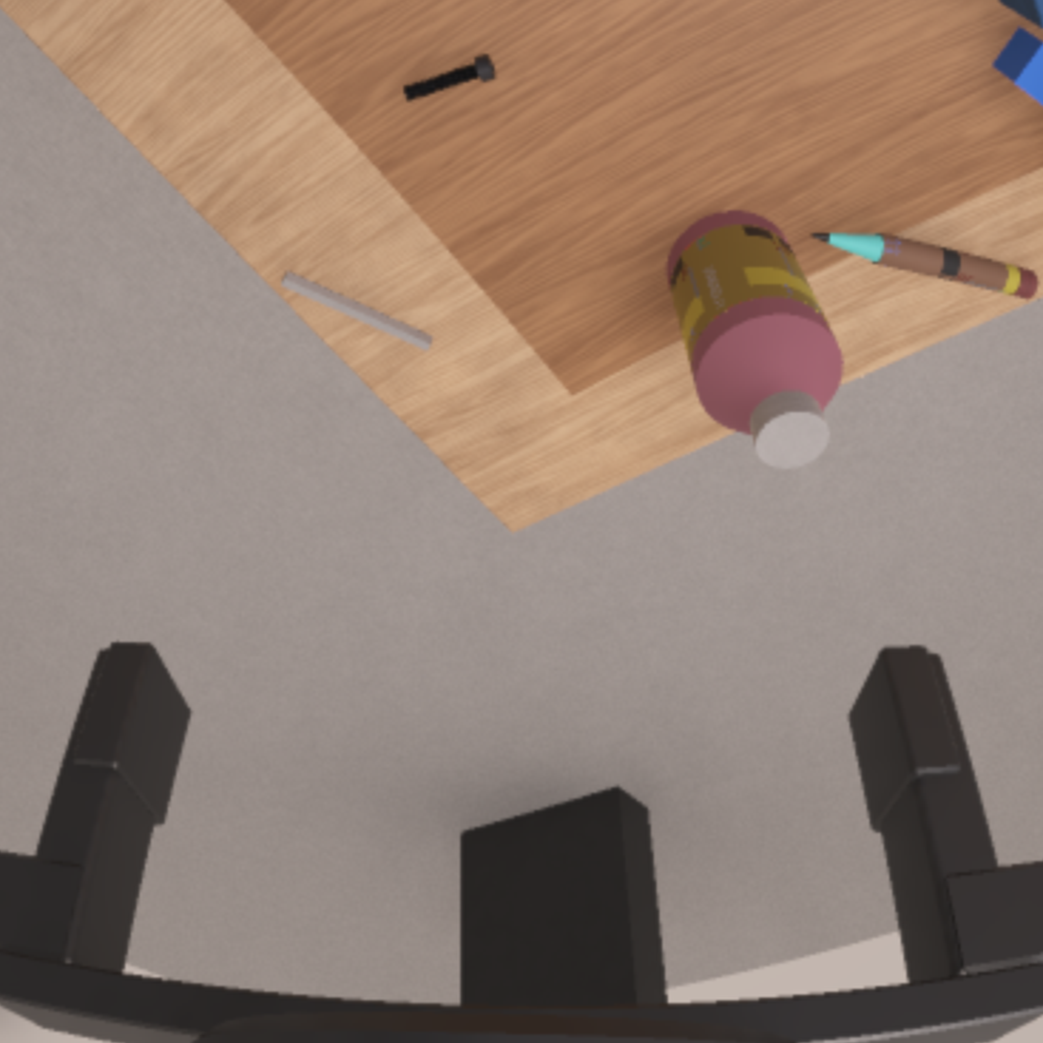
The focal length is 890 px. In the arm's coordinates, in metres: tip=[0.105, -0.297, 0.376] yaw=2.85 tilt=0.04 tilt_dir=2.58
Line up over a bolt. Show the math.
Bolt: pixel (453, 78)
Where the gripper would land: (512, 28)
Offset right in the picture ≈ -0.026 m
Offset up in the picture ≈ -0.020 m
Picture right, in the arm's axes = (cos(yaw), sin(yaw)) = (cos(2.85), sin(2.85)) = (-0.958, 0.287)
Picture up, in the arm's axes = (-sin(yaw), cos(yaw)) = (-0.287, -0.958)
Move = offset right · picture right + offset up · picture up = -0.026 · (-0.958, 0.287) + (-0.020) · (-0.287, -0.958) = (0.031, 0.012) m
Goal = tip + move = (0.105, -0.297) + (0.031, 0.012) = (0.136, -0.285) m
Distance to move = √(0.031² + 0.012²) = 0.033 m
Lined up before moving (within 0.02 m)? 0.033 ≥ 0.02, so no
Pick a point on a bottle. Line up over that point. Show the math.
Bottle: pixel (754, 333)
Where the gripper would land: (512, 28)
Offset right in the picture ≈ 0.095 m
Offset up in the picture ≈ -0.097 m
Picture right, in the arm's axes = (cos(yaw), sin(yaw)) = (cos(2.85), sin(2.85)) = (-0.958, 0.287)
Picture up, in the arm's axes = (-sin(yaw), cos(yaw)) = (-0.287, -0.958)
Move = offset right · picture right + offset up · picture up = 0.095 · (-0.958, 0.287) + (-0.097) · (-0.287, -0.958) = (-0.063, 0.120) m
Goal = tip + move = (0.105, -0.297) + (-0.063, 0.120) = (0.042, -0.177) m
Distance to move = √((-0.063)² + 0.120²) = 0.136 m
Lined up before moving (within 0.02 m)? 0.136 ≥ 0.02, so no
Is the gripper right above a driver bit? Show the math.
Driver bit: pixel (356, 311)
Where the gripper would land: (512, 28)
Offset right in the picture ≈ -0.082 m
Offset up in the picture ≈ -0.141 m
Picture right, in the arm's axes = (cos(yaw), sin(yaw)) = (cos(2.85), sin(2.85)) = (-0.958, 0.287)
Picture up, in the arm's axes = (-sin(yaw), cos(yaw)) = (-0.287, -0.958)
Move = offset right · picture right + offset up · picture up = -0.082 · (-0.958, 0.287) + (-0.141) · (-0.287, -0.958) = (0.119, 0.112) m
Goal = tip + move = (0.105, -0.297) + (0.119, 0.112) = (0.224, -0.185) m
Distance to move = √(0.119² + 0.112²) = 0.163 m
Lined up (within 0.02 m)? 0.163 ≥ 0.02, so no
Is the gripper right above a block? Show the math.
Block: pixel (1035, 66)
Where the gripper would land: (512, 28)
Offset right in the picture ≈ 0.231 m
Offset up in the picture ≈ 0.011 m (as if seen from straight overhead; perspective puts the point's pixel below the landing spot)
Picture right, in the arm's axes = (cos(yaw), sin(yaw)) = (cos(2.85), sin(2.85)) = (-0.958, 0.287)
Picture up, in the arm's axes = (-sin(yaw), cos(yaw)) = (-0.287, -0.958)
Move = offset right · picture right + offset up · picture up = 0.231 · (-0.958, 0.287) + 0.011 · (-0.287, -0.958) = (-0.224, 0.056) m
Goal = tip + move = (0.105, -0.297) + (-0.224, 0.056) = (-0.119, -0.241) m
Distance to move = √((-0.224)² + 0.056²) = 0.231 m
Lined up (within 0.02 m)? 0.231 ≥ 0.02, so no
